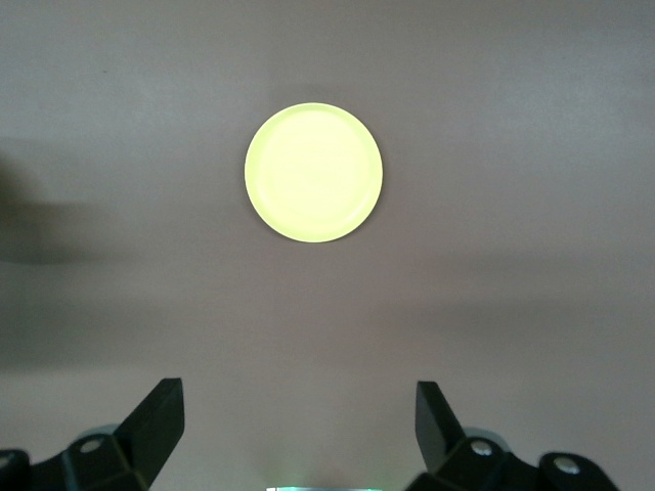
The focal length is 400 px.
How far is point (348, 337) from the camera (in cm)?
58.4
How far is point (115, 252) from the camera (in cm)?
57.1
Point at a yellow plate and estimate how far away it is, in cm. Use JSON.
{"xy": [312, 171], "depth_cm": 54.0}
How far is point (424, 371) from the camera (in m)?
0.591
